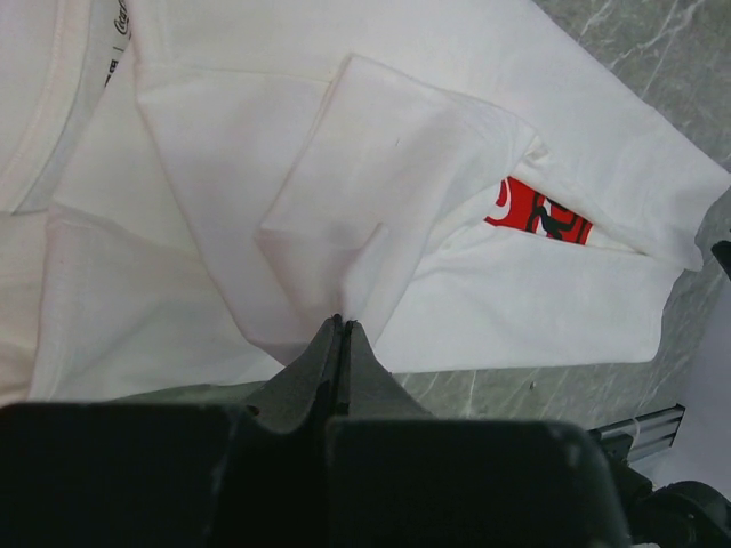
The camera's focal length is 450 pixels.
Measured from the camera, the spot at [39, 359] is 18 centimeters away.
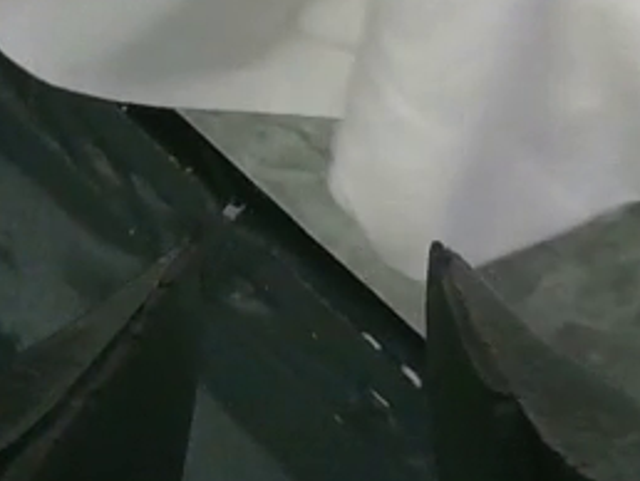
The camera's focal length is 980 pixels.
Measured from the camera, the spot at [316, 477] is 22 centimeters away.
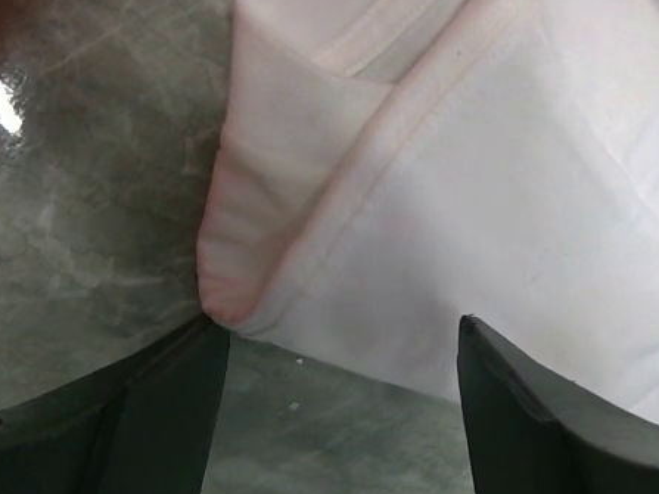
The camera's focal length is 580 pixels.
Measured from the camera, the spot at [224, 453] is 17 centimeters away.
